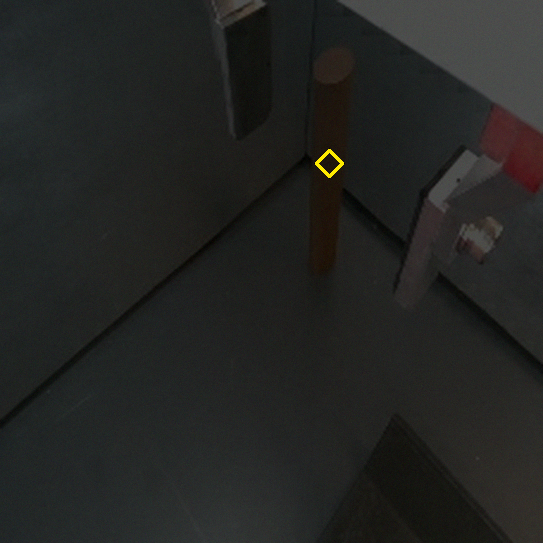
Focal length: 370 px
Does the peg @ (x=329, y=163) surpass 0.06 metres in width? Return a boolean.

False

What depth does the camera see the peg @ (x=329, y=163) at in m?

0.26

